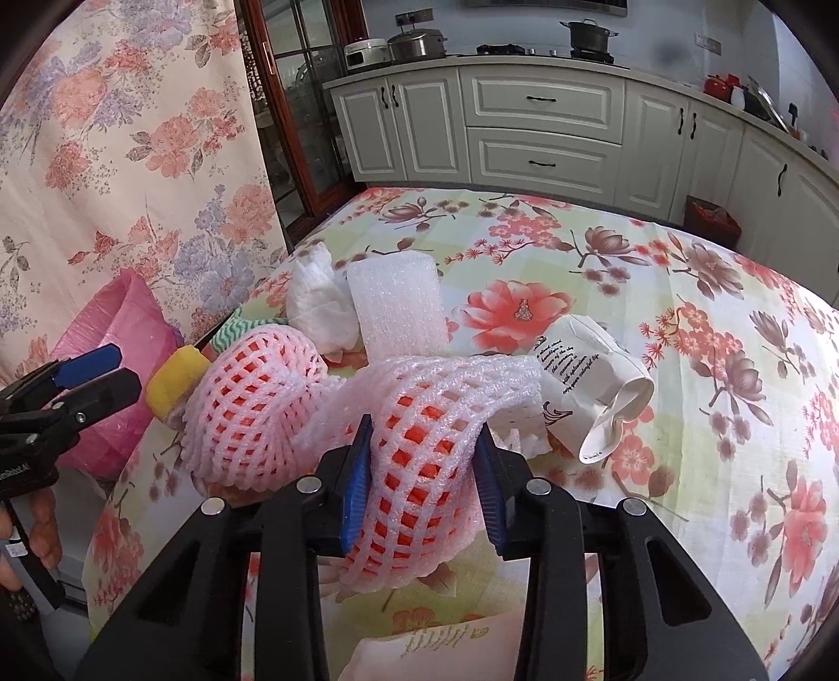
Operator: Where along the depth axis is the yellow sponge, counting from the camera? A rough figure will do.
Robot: Looks like 6 in.
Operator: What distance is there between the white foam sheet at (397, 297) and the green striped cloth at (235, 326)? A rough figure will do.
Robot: approx 5 in
